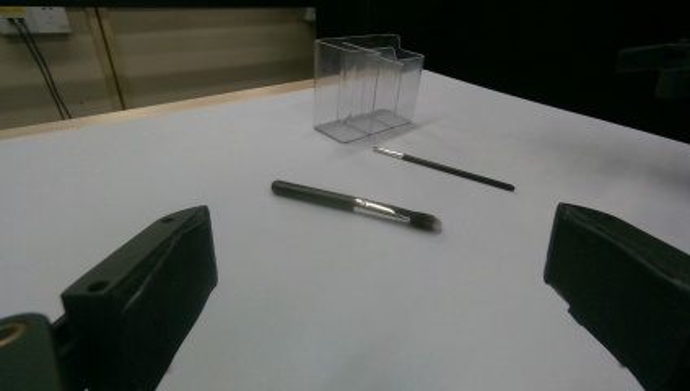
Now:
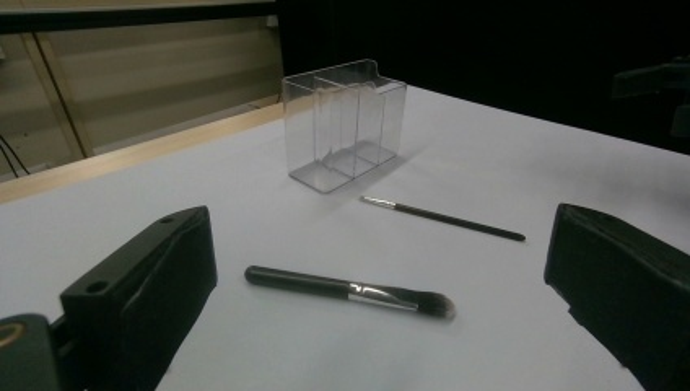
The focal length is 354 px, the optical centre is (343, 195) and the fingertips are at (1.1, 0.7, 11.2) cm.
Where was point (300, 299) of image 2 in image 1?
[314, 207]
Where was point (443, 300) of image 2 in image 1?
[432, 218]
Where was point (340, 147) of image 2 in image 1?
[361, 111]
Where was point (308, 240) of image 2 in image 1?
[325, 172]
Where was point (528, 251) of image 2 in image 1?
[516, 199]
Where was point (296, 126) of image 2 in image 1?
[323, 93]
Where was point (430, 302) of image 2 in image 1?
[421, 218]
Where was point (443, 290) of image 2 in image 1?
[434, 213]
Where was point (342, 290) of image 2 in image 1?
[349, 204]
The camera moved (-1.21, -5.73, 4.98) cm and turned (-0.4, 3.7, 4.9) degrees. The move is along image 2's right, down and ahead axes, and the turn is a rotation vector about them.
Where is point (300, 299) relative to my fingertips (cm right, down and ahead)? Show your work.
In image 1: (314, 207)
Lens distortion: small
Corrected for the turn = (314, 207) rotated by (0.4, -3.7, -4.9) degrees = (292, 208)
Parallax in y = 208 - 299 = -91 px
Pixels from centre = 208 - 195 = 13 px
Depth = (focal length * move down - pixels from centre * move ahead) / parallax = (354 * (-5.73) - 13 * 4.98) / (-91) = (-2028.42 - 64.74) / (-91) = -2093.16 / (-91) = 23.0 cm
Right of the camera = (x - centre x) * depth / focal length = (300 - 343) * 23.0 / 354 = -2.8 cm
Down from the camera = (y - centre y) * depth / focal length = (299 - 195) * 23.0 / 354 = 6.8 cm
From the fingertips = (right, down, depth) - fingertips = (-2.8, 6.8, 23.0) - (1.1, 0.7, 11.2) = (-3.9, 6.1, 11.8) cm
Between the fingers? no
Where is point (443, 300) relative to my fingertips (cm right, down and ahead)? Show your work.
In image 1: (432, 218)
Lens distortion: small
Corrected for the turn = (432, 218) rotated by (0.4, -3.7, -4.9) degrees = (410, 209)
Parallax in y = 209 - 300 = -91 px
Pixels from centre = 209 - 195 = 14 px
Depth = (focal length * move down - pixels from centre * move ahead) / parallax = (354 * (-5.73) - 14 * 4.98) / (-91) = (-2028.42 - 69.72) / (-91) = -2098.14 / (-91) = 23.1 cm
Right of the camera = (x - centre x) * depth / focal length = (443 - 343) * 23.1 / 354 = 6.5 cm
Down from the camera = (y - centre y) * depth / focal length = (300 - 195) * 23.1 / 354 = 6.9 cm
From the fingertips = (right, down, depth) - fingertips = (6.5, 6.9, 23.1) - (1.1, 0.7, 11.2) = (5.4, 6.2, 11.9) cm
Between the fingers? no
